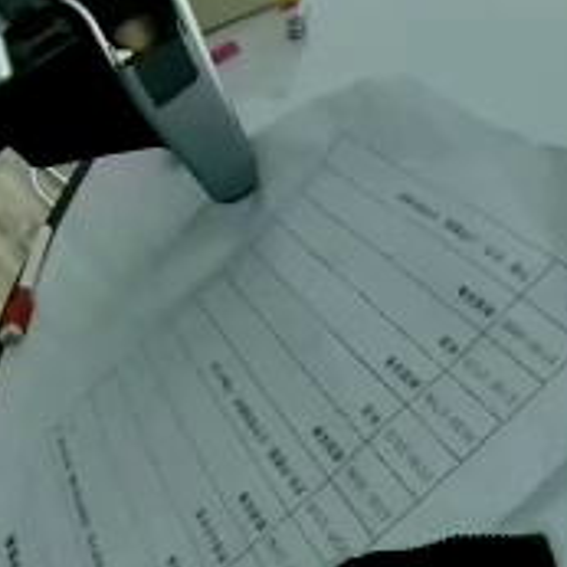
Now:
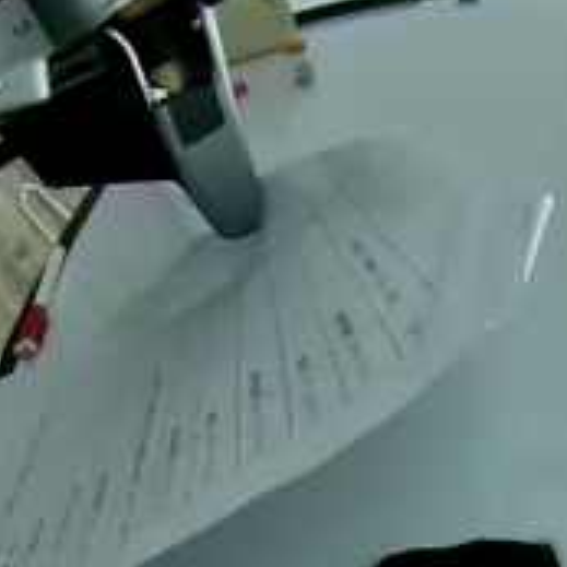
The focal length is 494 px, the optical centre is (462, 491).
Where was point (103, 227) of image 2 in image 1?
[94, 202]
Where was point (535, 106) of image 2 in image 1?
[548, 49]
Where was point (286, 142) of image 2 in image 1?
[282, 100]
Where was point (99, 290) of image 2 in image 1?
[92, 267]
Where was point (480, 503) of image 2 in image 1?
[511, 479]
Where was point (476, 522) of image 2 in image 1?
[497, 508]
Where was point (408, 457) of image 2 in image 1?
[418, 435]
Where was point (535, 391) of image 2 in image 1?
[560, 357]
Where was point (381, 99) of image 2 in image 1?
[382, 51]
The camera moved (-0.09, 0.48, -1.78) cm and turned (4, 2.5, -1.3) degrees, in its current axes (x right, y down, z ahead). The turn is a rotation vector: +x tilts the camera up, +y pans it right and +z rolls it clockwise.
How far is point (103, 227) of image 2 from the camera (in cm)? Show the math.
Same point in image 1: (94, 202)
Lens distortion: too large to triangulate
Depth by eye ≈ 29.8 cm
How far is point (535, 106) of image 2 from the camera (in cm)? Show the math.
Same point in image 1: (548, 49)
Lens distortion: too large to triangulate
Depth by eye ≈ 29.2 cm
